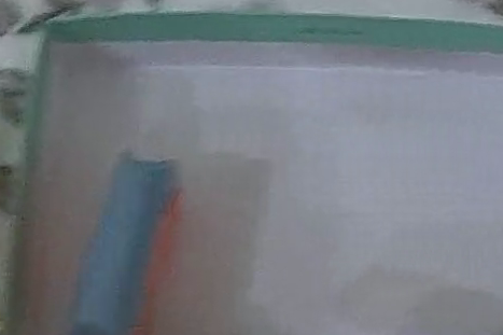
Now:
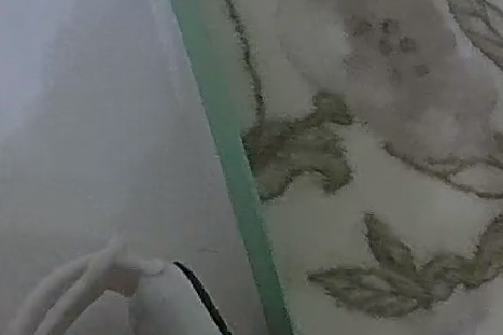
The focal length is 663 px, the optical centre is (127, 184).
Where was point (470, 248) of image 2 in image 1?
out of view
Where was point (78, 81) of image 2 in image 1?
out of view
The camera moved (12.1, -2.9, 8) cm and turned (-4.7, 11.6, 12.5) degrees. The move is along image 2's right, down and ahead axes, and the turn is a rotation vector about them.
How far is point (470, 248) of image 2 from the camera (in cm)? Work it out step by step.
Same point in image 1: out of view, so can't triangulate
Depth by eye ≈ 17.2 cm
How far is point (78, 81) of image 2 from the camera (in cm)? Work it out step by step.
Same point in image 1: out of view, so can't triangulate
Depth by eye ≈ 18.1 cm
